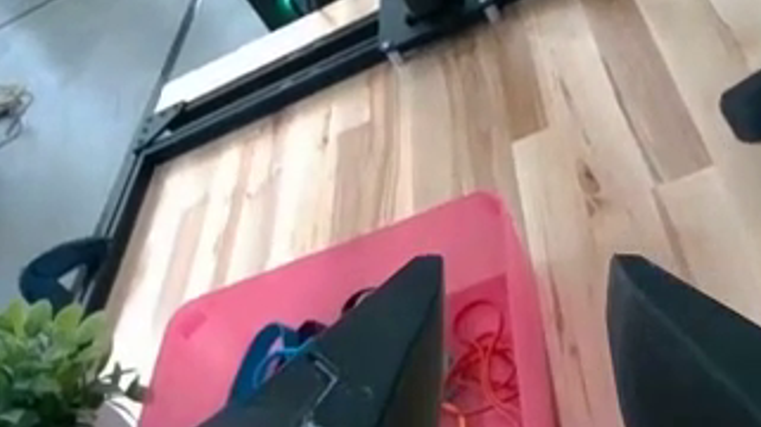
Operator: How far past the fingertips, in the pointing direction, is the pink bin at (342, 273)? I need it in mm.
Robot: 362
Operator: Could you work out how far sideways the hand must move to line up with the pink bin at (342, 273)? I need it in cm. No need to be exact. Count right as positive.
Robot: -10
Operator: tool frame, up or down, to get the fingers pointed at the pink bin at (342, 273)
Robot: down
